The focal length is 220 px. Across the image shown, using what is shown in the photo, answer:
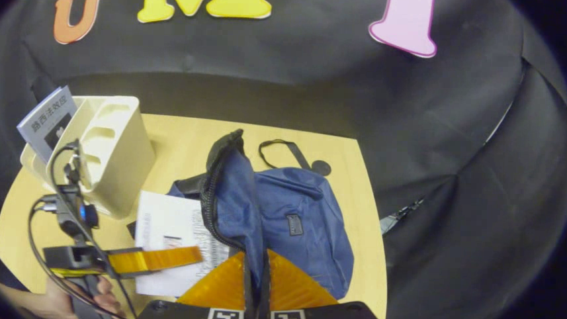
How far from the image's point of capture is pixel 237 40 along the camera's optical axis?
0.42 m

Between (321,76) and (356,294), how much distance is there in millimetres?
546

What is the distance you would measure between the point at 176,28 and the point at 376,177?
0.79 m

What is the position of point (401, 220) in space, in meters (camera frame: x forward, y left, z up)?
(0.939, -0.601, -0.321)

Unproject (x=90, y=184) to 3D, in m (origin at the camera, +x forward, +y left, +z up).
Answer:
(0.255, 0.321, -0.040)

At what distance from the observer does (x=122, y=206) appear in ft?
1.16

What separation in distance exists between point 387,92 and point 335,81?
14.0 cm

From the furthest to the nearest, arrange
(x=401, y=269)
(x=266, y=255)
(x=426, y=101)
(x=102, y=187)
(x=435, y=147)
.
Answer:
(x=401, y=269) → (x=435, y=147) → (x=426, y=101) → (x=102, y=187) → (x=266, y=255)

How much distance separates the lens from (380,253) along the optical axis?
42.2cm

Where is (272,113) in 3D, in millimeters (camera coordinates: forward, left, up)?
(606, 29, 149)

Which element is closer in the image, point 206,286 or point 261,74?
point 206,286

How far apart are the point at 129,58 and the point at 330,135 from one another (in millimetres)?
663

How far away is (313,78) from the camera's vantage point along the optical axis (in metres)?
0.48

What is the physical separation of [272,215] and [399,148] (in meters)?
0.47

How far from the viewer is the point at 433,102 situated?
18.39 inches

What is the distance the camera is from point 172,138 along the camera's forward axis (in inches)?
22.18

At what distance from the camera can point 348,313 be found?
2.43 inches

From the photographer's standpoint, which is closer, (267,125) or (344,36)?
(344,36)

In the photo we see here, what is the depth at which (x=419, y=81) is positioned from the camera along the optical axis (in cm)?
43.6

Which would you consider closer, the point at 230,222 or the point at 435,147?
the point at 230,222

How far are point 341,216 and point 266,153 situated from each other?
10.82 inches

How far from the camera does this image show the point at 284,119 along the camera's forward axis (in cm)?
62.7

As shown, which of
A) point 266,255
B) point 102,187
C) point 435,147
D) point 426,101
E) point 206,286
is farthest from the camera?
point 435,147
